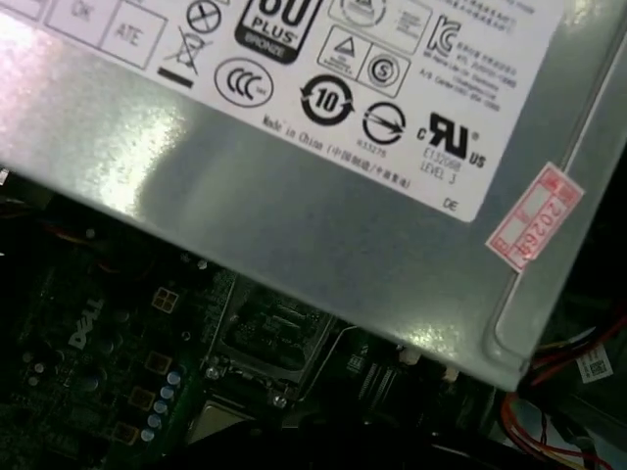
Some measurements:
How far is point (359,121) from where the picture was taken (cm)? 5.3
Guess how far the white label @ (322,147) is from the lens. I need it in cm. 5.2
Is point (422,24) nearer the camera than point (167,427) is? yep
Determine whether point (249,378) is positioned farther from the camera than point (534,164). yep
